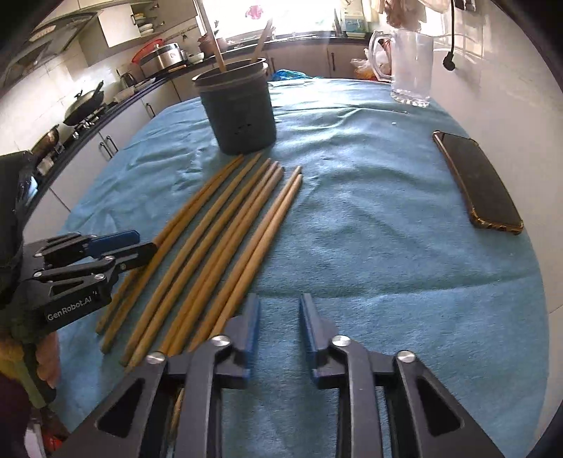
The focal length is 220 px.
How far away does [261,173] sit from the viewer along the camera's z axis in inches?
8.03

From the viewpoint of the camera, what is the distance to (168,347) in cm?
11.9

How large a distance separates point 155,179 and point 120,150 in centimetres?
28.2

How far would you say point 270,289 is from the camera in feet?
0.45

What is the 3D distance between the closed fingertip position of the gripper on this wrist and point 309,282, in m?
0.02

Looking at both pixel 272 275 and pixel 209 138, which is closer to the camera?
pixel 272 275

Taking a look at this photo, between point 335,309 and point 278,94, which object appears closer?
point 335,309

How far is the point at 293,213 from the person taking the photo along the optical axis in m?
0.17

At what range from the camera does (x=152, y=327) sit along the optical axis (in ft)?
0.42

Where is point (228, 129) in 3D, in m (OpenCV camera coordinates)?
(-0.053, -0.123, 0.206)

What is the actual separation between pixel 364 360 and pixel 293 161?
0.629 ft

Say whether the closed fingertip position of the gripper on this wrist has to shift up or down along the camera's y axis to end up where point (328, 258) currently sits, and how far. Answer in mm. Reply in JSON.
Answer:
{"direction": "up", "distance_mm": 27}

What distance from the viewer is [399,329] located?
10.6 cm

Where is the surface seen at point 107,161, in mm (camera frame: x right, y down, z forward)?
(-885, -423, 804)

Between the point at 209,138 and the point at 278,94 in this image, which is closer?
the point at 209,138

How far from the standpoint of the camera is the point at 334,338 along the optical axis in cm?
7.7

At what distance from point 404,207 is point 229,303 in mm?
153

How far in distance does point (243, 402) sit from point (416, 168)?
248 millimetres

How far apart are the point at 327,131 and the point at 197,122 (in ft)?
0.81

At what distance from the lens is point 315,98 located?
30.9 cm

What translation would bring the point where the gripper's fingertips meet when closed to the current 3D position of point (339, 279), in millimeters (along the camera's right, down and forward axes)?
(38, -13, 4)

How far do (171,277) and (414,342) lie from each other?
0.17m

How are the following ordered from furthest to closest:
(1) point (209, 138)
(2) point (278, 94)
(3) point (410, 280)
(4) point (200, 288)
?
(2) point (278, 94), (1) point (209, 138), (4) point (200, 288), (3) point (410, 280)

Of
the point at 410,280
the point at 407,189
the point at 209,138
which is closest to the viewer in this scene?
the point at 410,280

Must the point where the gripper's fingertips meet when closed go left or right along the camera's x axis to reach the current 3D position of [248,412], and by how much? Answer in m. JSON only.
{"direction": "left", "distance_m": 0.017}

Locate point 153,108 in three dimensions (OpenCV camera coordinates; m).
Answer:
(-0.808, -0.879, 1.033)

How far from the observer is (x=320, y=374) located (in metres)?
0.06
